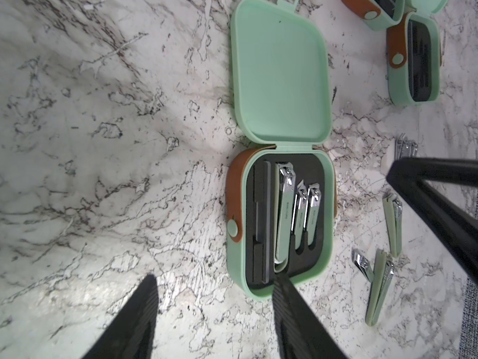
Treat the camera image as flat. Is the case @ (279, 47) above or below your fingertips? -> In the camera image, the case @ (279, 47) is above the fingertips.
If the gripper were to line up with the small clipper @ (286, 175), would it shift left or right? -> The small clipper @ (286, 175)? right.
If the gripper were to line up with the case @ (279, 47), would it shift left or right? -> The case @ (279, 47)? right.
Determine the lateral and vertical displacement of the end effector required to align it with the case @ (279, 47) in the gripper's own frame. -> The gripper should go 5.9cm right and 7.5cm up.
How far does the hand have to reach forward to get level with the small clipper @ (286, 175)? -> Something like 9.4cm.
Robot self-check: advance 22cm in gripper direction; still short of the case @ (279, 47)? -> no
